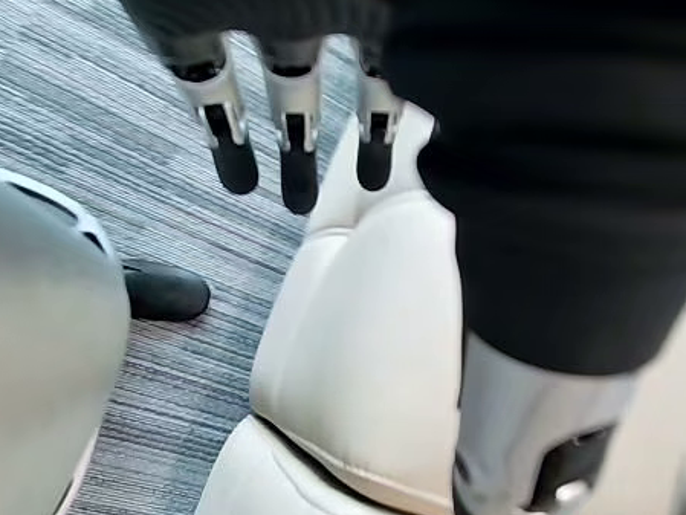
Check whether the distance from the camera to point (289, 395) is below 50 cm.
yes
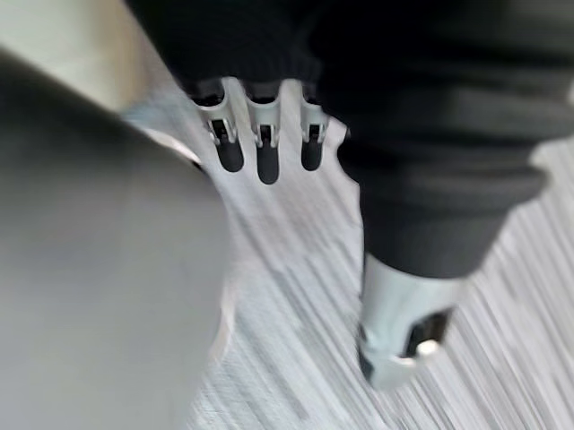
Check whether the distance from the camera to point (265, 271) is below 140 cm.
yes
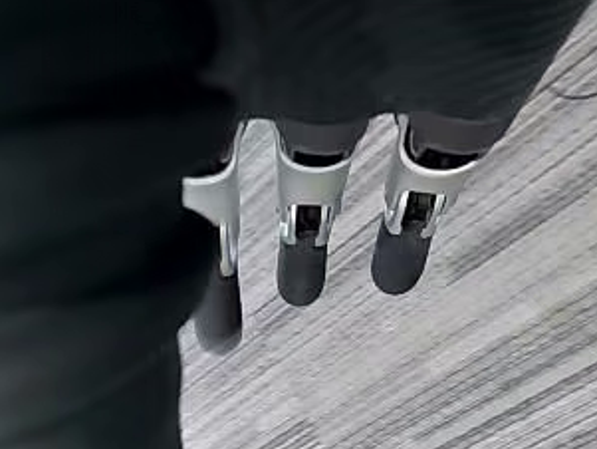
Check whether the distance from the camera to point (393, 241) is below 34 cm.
yes
